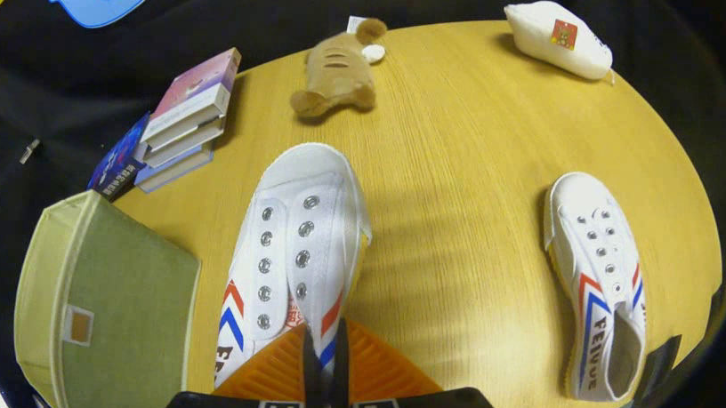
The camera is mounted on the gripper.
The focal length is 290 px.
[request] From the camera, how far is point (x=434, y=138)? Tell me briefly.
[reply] Seen from the camera, point (x=434, y=138) lies at a depth of 33.4 centimeters.
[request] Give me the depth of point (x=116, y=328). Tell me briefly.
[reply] The estimated depth of point (x=116, y=328) from the camera is 17.1 centimeters.
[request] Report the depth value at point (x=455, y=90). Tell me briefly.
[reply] Relative to the camera, point (x=455, y=90) sits at a depth of 37.4 centimeters.
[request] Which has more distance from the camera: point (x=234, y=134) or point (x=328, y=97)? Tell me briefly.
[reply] Of point (x=328, y=97) and point (x=234, y=134), the more remote from the camera is point (x=234, y=134).
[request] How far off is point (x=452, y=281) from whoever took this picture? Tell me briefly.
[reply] From the lens, point (x=452, y=281) is about 24.0 centimeters away.
